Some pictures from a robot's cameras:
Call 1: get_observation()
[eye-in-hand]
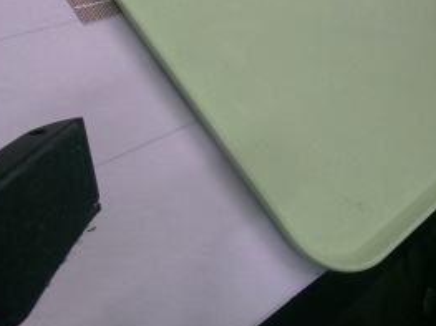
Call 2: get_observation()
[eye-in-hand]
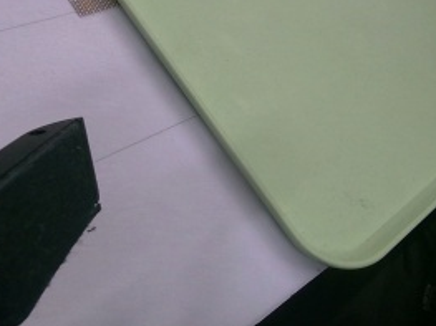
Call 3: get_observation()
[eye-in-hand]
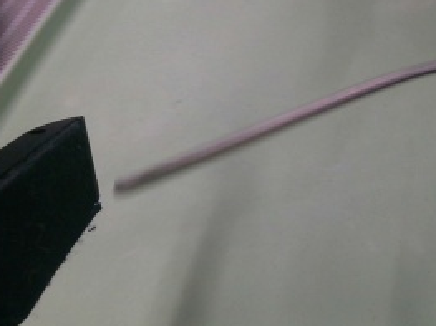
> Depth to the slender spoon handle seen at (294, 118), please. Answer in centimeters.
20.3 centimetres
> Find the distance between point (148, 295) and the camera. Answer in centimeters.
17.0 centimetres
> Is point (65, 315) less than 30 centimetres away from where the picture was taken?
Yes
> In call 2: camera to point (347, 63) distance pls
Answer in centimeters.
23.7 centimetres
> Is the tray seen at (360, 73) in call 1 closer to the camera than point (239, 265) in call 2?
No
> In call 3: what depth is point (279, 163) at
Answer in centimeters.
19.3 centimetres
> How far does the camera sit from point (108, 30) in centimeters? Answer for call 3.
22.6 centimetres
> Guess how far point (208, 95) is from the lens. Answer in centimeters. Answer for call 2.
20.5 centimetres
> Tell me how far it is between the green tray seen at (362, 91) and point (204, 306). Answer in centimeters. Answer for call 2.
16.5 centimetres
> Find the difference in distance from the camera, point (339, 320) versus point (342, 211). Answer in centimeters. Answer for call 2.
2.9 centimetres
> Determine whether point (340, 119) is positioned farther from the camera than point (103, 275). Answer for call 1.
Yes
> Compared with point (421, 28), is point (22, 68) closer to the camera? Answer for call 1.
Yes
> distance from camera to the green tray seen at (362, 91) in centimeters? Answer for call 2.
22.9 centimetres
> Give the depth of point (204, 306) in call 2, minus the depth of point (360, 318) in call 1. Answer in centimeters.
-6.7 centimetres
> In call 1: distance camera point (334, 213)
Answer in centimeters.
19.0 centimetres
